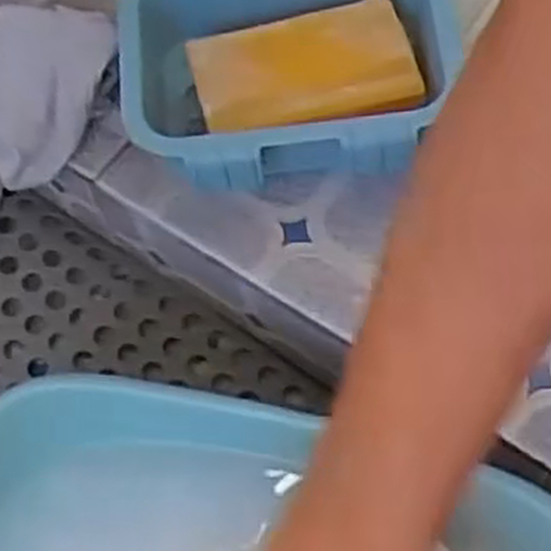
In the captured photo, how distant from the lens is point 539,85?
28.1 centimetres

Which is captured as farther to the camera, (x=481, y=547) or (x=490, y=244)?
(x=481, y=547)

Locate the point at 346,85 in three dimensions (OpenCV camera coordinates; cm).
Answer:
(3.7, -10.0, 51.9)

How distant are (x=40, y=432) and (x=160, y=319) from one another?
142mm

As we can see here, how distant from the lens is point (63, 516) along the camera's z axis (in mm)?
488

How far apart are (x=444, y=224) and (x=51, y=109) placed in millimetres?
313

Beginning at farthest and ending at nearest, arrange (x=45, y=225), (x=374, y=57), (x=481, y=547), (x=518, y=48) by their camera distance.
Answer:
(x=45, y=225)
(x=374, y=57)
(x=481, y=547)
(x=518, y=48)

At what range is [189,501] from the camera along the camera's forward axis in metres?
0.49

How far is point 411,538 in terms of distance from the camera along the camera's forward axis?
0.30 m

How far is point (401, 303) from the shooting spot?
0.29 m

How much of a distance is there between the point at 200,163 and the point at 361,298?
0.353 ft

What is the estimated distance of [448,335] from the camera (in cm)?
29.2

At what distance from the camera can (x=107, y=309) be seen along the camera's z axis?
612mm

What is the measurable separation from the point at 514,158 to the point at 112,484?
290mm

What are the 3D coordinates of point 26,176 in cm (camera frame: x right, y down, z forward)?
(-13.7, -5.5, 55.2)

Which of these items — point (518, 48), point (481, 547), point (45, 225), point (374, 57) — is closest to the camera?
point (518, 48)

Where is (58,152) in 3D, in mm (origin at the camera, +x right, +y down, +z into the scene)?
(-119, -67, 548)

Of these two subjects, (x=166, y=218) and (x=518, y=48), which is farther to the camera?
(x=166, y=218)

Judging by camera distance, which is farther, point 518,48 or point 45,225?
point 45,225

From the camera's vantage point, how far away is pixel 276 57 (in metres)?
0.53

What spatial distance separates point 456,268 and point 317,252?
0.24 meters

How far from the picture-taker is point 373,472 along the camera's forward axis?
30.1 centimetres

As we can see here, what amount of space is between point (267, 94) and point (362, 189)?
2.81 inches
